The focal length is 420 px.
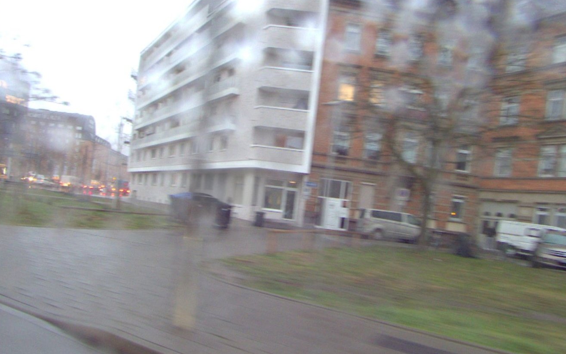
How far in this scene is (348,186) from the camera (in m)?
31.7

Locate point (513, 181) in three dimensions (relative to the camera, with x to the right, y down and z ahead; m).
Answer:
(16.36, 0.38, 30.77)

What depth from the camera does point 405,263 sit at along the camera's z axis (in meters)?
13.9

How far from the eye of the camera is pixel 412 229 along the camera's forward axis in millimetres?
27794

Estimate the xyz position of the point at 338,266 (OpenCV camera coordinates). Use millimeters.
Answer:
(1438, 2220, 10880)

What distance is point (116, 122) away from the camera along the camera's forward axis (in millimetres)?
21947

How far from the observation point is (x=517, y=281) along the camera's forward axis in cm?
1198

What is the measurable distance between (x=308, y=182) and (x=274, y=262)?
19536 mm

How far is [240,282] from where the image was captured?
7475 millimetres

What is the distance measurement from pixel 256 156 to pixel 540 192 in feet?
63.9

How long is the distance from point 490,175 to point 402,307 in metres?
28.6

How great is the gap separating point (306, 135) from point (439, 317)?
25.1 m

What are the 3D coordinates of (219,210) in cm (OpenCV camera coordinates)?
(-302, 156, 1994)

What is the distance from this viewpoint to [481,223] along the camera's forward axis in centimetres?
3246

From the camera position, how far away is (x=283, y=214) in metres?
32.3

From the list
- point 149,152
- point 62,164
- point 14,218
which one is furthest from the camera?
point 149,152

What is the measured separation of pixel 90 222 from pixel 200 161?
24470 mm

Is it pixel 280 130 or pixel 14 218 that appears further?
pixel 280 130

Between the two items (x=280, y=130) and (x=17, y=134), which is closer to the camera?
(x=17, y=134)

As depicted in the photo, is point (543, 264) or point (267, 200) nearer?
point (543, 264)

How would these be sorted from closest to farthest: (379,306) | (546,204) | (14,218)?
(379,306) → (14,218) → (546,204)

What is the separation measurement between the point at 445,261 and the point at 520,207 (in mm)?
17300

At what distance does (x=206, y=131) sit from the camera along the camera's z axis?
38.0 meters
